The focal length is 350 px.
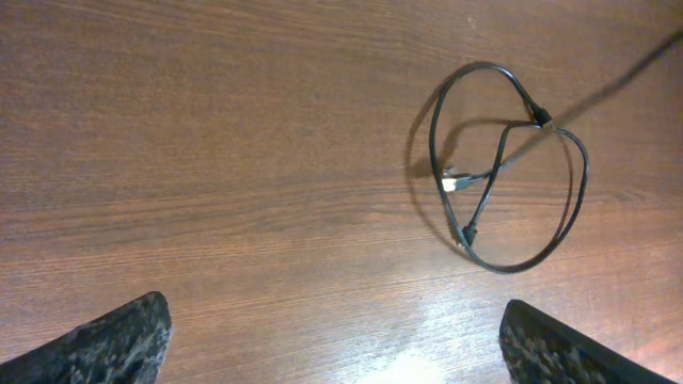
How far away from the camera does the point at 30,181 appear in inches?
9.36

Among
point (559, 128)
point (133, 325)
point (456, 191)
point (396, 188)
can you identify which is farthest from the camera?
point (559, 128)

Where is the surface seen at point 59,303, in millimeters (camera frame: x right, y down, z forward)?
(-199, 78, 241)

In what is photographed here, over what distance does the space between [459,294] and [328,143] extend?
22.1 centimetres

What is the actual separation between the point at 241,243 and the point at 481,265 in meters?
0.268

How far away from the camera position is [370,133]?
345 mm

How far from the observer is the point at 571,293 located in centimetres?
45.7

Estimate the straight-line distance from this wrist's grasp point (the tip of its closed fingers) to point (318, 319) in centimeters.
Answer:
23.7

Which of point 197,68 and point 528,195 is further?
point 528,195

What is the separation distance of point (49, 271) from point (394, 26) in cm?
36.7

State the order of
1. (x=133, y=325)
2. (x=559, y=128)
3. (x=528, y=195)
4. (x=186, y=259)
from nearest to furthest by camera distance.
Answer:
(x=133, y=325) < (x=186, y=259) < (x=528, y=195) < (x=559, y=128)

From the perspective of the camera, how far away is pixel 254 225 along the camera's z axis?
29.7 centimetres

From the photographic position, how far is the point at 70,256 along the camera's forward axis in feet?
0.804

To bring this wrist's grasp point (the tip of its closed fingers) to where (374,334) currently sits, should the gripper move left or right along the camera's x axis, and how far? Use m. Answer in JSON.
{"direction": "right", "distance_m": 0.032}

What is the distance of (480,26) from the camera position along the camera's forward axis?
1.343 ft

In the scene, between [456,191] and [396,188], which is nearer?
[396,188]

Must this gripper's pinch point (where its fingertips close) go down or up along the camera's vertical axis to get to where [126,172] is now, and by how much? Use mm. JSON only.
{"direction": "up", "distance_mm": 49}

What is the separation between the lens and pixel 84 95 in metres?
0.252

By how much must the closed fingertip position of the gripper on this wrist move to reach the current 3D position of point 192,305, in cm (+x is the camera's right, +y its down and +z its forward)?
(-11.9, 5.6, 18.0)

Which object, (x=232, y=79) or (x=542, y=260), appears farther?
(x=542, y=260)

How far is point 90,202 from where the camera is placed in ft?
0.823

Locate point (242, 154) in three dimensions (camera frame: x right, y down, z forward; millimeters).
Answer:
(-85, -33, 295)

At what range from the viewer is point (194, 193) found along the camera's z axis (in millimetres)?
279

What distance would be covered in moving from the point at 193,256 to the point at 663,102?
73.5 cm

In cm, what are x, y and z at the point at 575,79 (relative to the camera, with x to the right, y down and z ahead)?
(32.4, -15.7, 47.6)

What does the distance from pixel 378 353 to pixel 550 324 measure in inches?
11.49

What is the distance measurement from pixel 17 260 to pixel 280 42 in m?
0.258
